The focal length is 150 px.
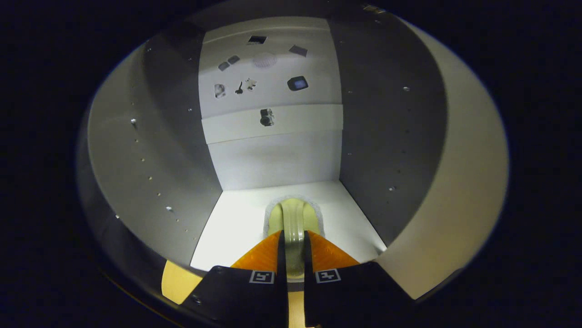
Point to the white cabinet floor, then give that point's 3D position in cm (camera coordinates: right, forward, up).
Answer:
(236, 223), at (-11.9, 27.1, -12.5)

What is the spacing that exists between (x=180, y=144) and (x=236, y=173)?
0.588 feet

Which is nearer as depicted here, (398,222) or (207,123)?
(398,222)

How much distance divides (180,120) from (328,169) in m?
0.38

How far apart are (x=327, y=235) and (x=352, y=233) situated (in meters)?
0.05

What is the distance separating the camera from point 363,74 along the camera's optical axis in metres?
0.19

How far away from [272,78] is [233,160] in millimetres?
249

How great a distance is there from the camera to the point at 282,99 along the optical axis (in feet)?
0.99

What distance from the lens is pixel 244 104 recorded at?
0.974 feet

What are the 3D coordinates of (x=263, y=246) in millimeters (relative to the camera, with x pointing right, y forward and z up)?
(-27, 109, -74)

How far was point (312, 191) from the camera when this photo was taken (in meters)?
0.37

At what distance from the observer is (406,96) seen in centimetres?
12.5

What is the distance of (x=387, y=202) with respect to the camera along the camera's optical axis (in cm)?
20.5

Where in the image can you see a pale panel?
(459, 182)

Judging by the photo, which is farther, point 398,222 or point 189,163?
point 189,163

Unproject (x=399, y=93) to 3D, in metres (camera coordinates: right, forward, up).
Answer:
(0.139, 0.135, 0.117)

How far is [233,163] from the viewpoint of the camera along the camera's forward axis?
1.172ft

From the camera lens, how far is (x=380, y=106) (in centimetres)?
18.8

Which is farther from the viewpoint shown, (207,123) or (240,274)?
(207,123)
